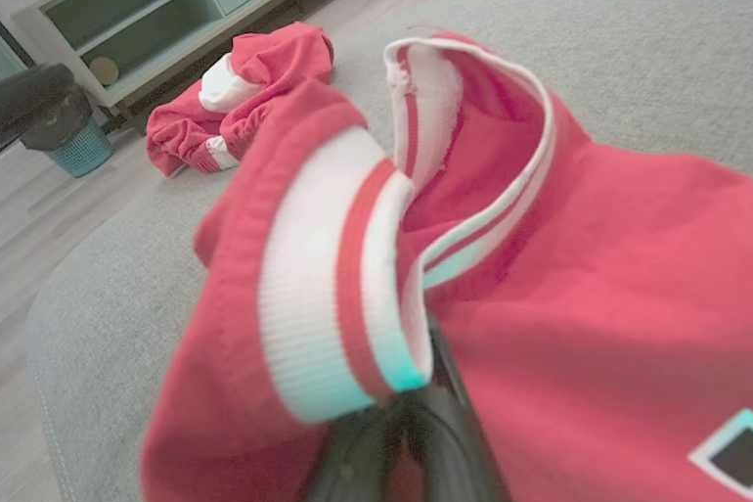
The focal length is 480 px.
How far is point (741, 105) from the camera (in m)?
0.172
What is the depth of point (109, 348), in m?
0.260
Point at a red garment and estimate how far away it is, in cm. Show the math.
Position in the image: (202, 128)
Edges: (159, 169), (318, 28)
Span in pixels = sqrt((318 - 159)^2 + (169 - 28)^2) = 213 px
Real span: about 16.2 cm
Depth = focal length * real span / span in pixels = 480 * 16.2 / 213 = 36.5 cm
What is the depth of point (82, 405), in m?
0.246
